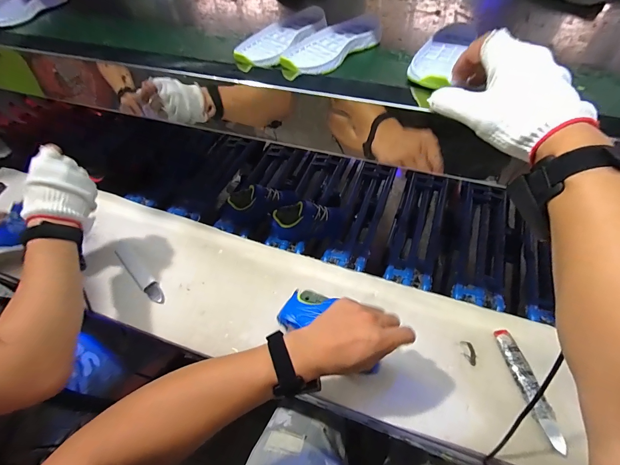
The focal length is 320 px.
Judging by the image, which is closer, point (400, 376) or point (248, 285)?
point (400, 376)

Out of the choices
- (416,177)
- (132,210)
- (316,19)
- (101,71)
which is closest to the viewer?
(316,19)

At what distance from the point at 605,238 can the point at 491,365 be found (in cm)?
32.7

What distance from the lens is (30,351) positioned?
377 mm

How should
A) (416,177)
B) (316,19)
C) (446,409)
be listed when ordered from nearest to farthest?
(446,409) → (316,19) → (416,177)

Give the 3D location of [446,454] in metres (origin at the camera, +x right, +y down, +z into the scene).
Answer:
(0.205, 0.334, 0.457)

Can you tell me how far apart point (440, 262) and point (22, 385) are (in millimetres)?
902

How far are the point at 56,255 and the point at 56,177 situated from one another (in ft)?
0.435

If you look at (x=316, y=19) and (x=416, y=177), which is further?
(x=416, y=177)

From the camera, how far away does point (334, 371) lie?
359mm

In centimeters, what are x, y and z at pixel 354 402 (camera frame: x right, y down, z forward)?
(6.6, 25.5, 46.1)

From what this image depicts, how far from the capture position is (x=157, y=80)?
2.076 ft

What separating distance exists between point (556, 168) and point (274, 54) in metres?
0.392

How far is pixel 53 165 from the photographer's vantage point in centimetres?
48.1

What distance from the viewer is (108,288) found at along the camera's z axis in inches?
23.05

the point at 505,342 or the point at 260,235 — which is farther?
the point at 260,235

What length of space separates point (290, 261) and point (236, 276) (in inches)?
4.15

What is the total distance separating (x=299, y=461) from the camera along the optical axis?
1.780 feet

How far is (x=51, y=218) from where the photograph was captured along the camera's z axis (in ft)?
1.526

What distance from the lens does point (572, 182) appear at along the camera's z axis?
25.2cm

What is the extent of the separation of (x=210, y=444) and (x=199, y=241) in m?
0.705

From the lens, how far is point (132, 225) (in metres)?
0.672

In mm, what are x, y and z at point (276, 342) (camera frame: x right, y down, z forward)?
(-40, 134, 379)
